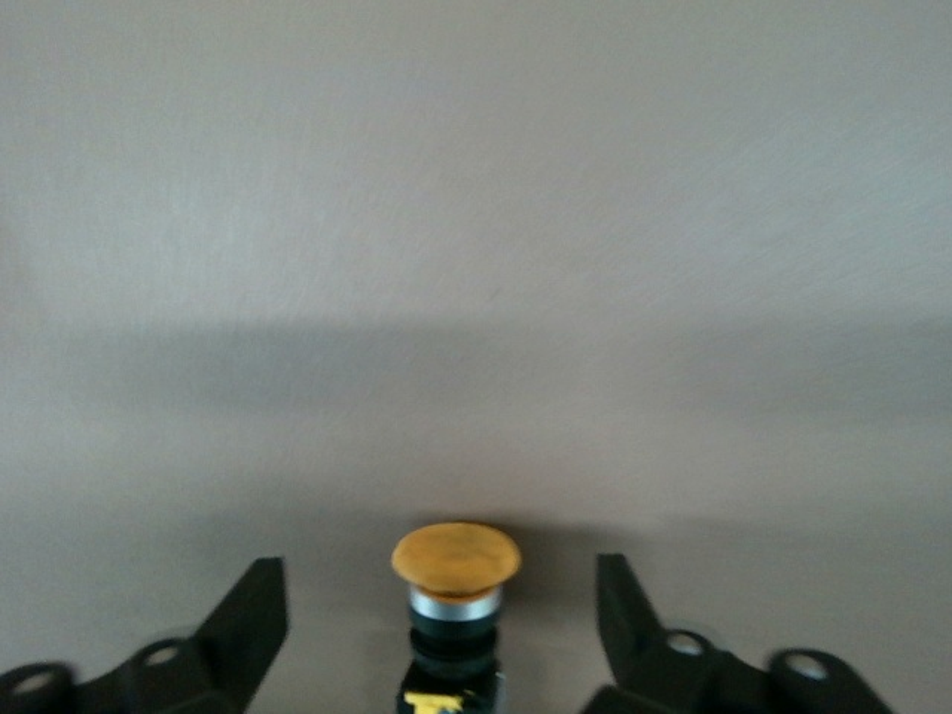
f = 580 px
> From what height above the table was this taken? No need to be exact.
Approx. 0.19 metres
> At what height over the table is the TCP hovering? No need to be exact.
Approx. 0.03 metres
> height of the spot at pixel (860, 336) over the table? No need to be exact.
Approx. 0.00 metres
